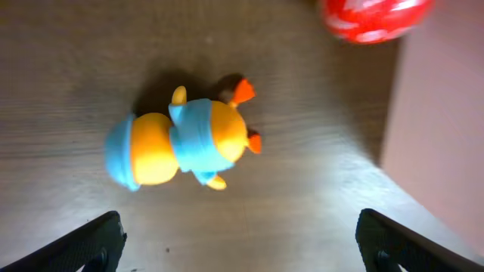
Does the ray from the fingers go within 0.6 in of the duck toy at [197, 142]?
=> no
In the approach direction, what's the distance between the fingertips and the duck toy at [197, 142]? (in inches)
=> 3.0
sideways offset the red numbered ball at [365, 21] vs gripper
(in inches)
=> right by 2.8
how much further does the gripper need to advance to be level with the red numbered ball at [365, 21]
(in inches)
=> 3.3
